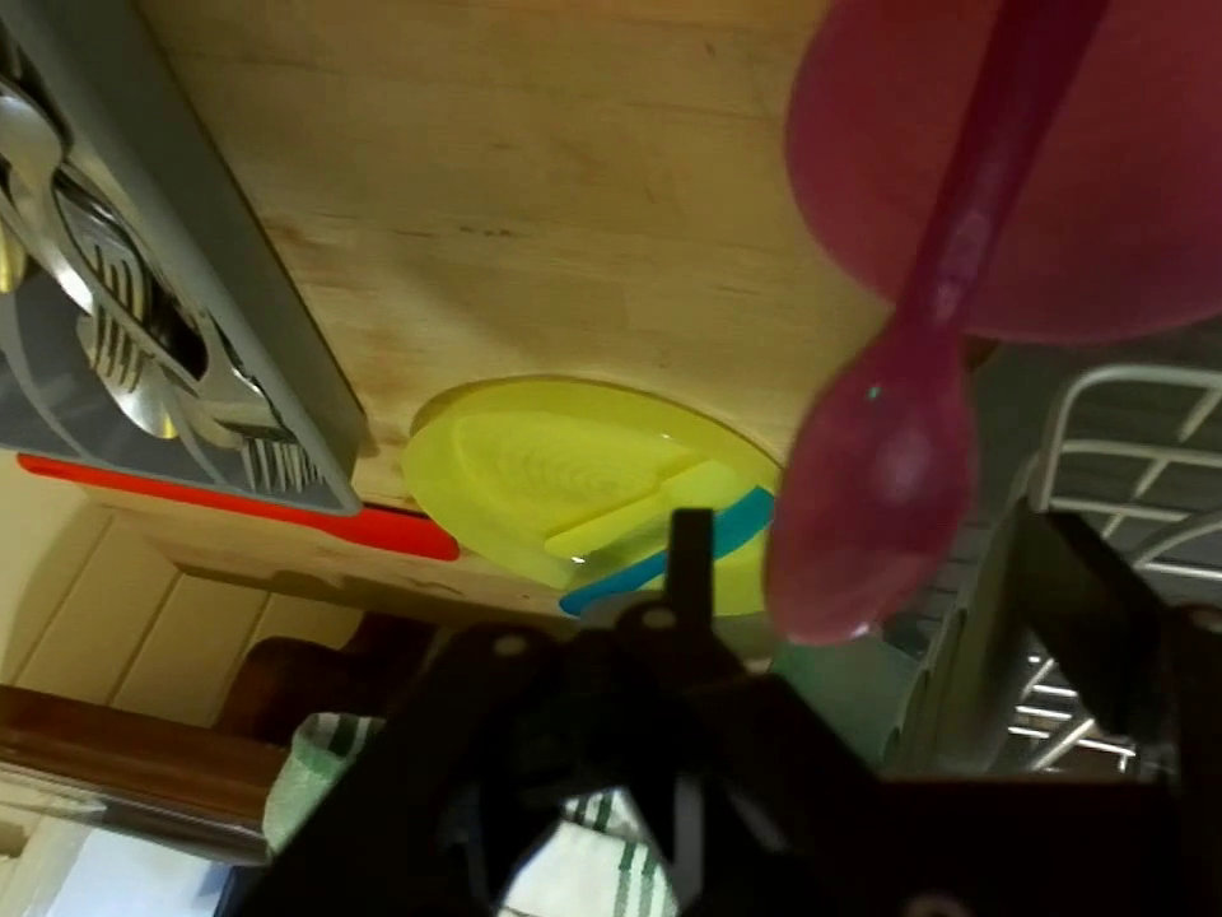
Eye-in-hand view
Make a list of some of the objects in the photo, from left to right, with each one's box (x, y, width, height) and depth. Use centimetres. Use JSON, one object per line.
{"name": "red plastic utensil", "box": [18, 455, 442, 105], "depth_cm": 50.9}
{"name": "yellow plastic plate", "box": [402, 377, 378, 238], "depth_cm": 42.5}
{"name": "red plastic utensil", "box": [765, 0, 342, 644], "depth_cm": 14.4}

